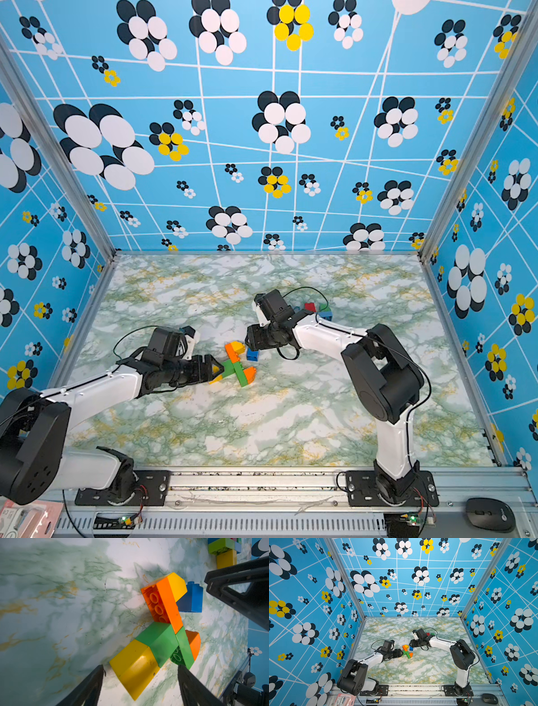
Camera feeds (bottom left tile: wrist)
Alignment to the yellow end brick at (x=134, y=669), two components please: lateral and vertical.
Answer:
Left 0.5 centimetres, up 0.4 centimetres.
